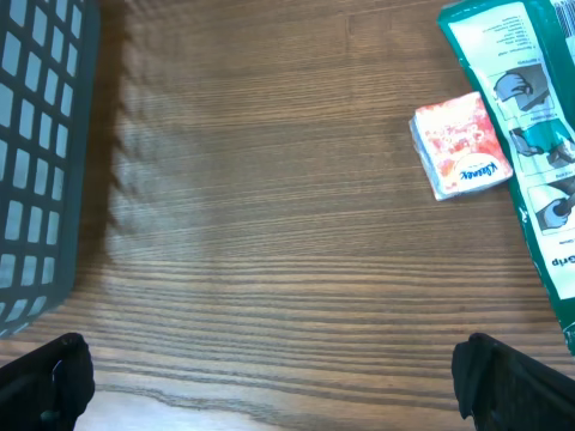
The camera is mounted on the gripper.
1. Tell me if the surface at 41,253 is nearer to the camera than 0.5 meters. Write 1 for yes and 0 for no.
1
2. Does the surface at 470,279 sit beyond the 0.7 meters mark from the camera? Write 1 for yes and 0 for no.
0
3. What depth would a depth sensor at the camera report for the surface at 80,34 (m)? Round it.
0.34 meters
4. Would you say the surface at 0,271 or the surface at 431,70 is farther from the camera?
the surface at 431,70
5. How far from the camera would you say the surface at 318,155 is (m)? Round it.
0.34 meters
6. Depth reading at the surface at 97,236 (m)? Round it.
0.36 meters
